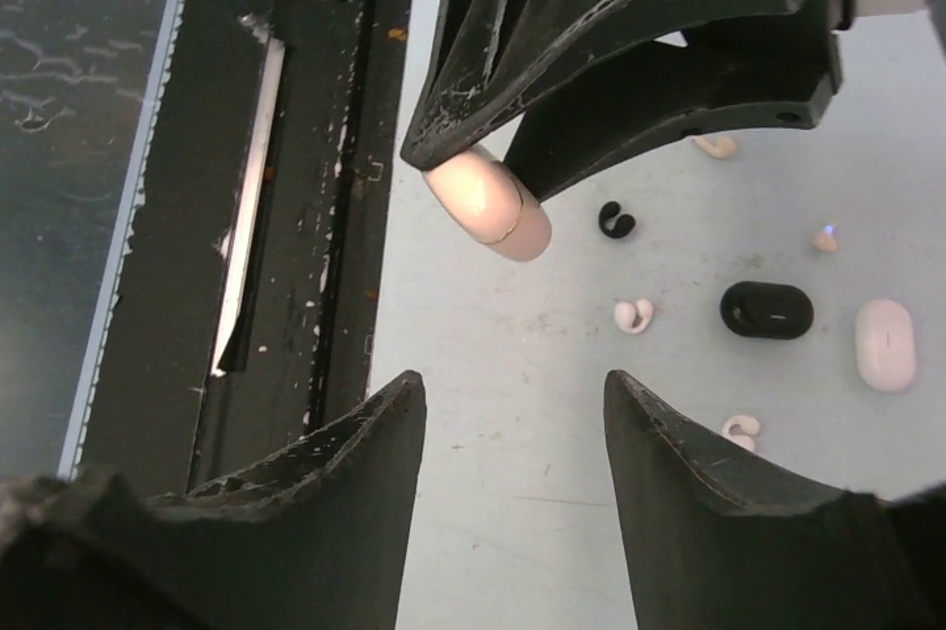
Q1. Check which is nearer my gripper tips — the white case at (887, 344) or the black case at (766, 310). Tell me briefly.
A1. the black case

